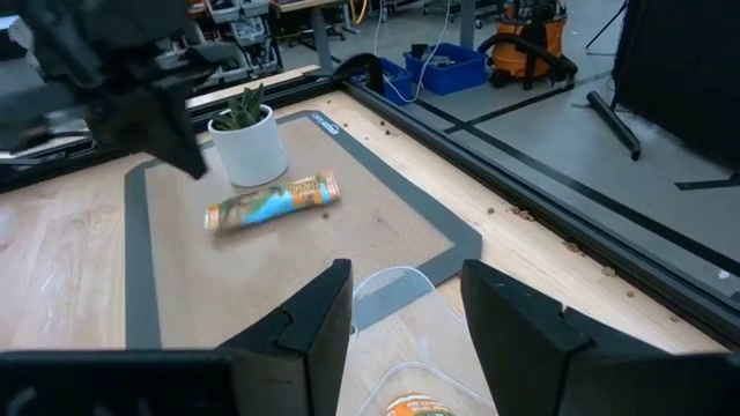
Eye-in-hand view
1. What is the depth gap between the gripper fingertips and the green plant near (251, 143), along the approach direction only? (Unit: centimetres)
32 cm
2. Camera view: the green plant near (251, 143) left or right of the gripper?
left
